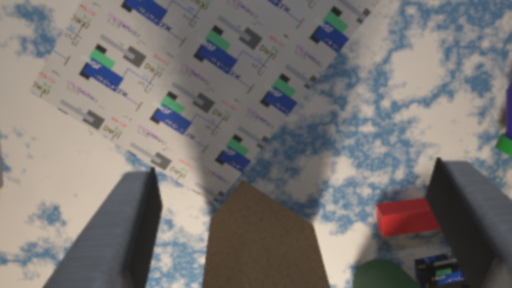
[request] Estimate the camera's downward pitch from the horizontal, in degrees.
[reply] 65 deg
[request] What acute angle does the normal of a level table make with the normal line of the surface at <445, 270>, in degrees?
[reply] 0 deg
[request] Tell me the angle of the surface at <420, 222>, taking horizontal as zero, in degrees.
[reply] 0 deg
